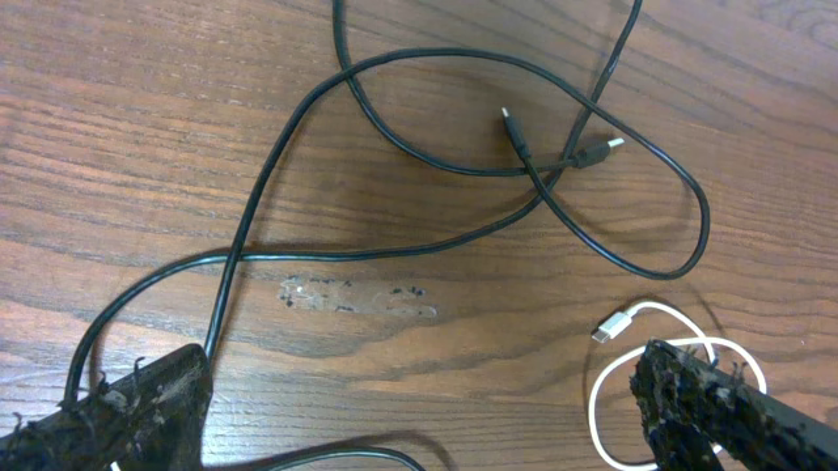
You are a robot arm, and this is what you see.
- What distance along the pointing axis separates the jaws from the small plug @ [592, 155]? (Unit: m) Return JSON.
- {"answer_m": 0.182}
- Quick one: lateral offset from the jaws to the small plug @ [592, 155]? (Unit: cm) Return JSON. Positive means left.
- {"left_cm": -10.6}
